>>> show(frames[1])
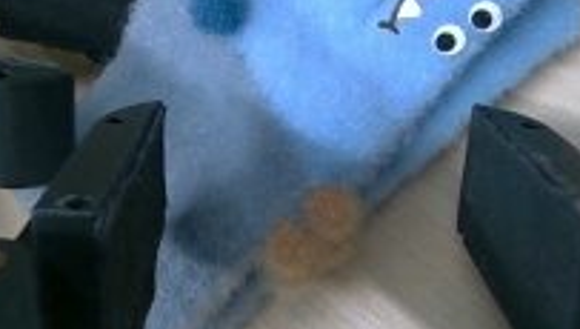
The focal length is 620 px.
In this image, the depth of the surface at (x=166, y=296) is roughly 12 cm.
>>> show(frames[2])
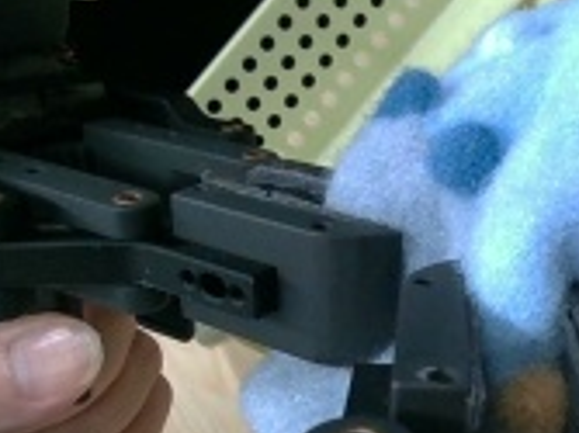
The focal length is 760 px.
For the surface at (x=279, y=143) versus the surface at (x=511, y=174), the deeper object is the surface at (x=279, y=143).
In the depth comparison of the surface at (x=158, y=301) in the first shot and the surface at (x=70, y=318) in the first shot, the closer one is the surface at (x=70, y=318) in the first shot.
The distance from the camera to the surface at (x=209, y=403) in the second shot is 40 cm.
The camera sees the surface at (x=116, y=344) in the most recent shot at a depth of 19 cm.
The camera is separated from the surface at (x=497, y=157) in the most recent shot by 10 cm.
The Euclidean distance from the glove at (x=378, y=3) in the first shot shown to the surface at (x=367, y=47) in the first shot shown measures 1 cm.
